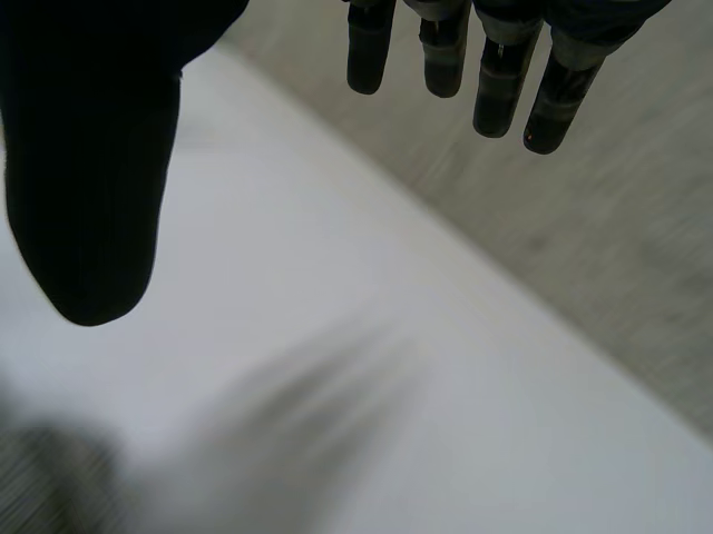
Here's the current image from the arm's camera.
1. Is the spot at pixel (587, 319) nearer to the point the photo was taken from than the spot at pixel (207, 361)?
A) Yes
B) No
B) No
2. Compute the depth of the spot at pixel (254, 298) in camera coordinates.
A) 0.422 m
B) 0.197 m
A) 0.422 m
3. Give the 3D distance separating the spot at pixel (240, 396) and the spot at pixel (207, 361).
A) 0.067 m
B) 0.188 m
C) 0.112 m
D) 0.040 m
D) 0.040 m
4. Which lies at a shorter distance from the camera: the spot at pixel (605, 250) or the spot at pixel (240, 396)?
A) the spot at pixel (240, 396)
B) the spot at pixel (605, 250)
A) the spot at pixel (240, 396)
5. How far does the spot at pixel (586, 354) lie from the point of view of this shot?
A) 0.275 m
B) 0.411 m
C) 0.921 m
D) 0.615 m
D) 0.615 m
6. I'd like the distance from the camera to the spot at pixel (448, 105).
A) 1.449 m
B) 0.678 m
C) 0.149 m
D) 0.318 m
B) 0.678 m
